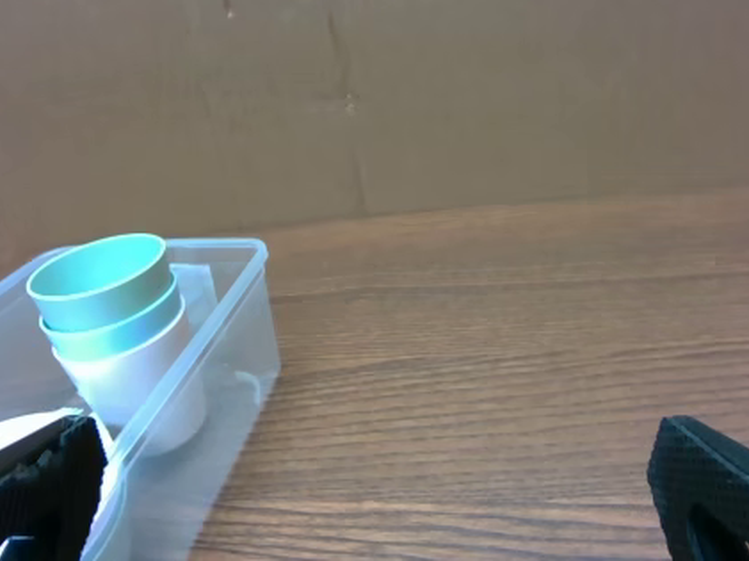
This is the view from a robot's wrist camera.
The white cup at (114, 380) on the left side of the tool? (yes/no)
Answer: yes
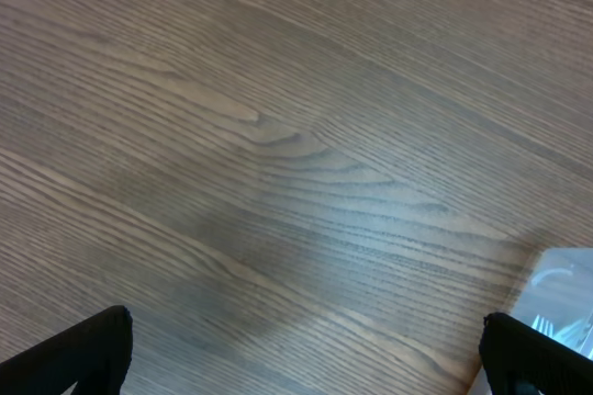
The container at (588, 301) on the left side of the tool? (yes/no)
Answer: no
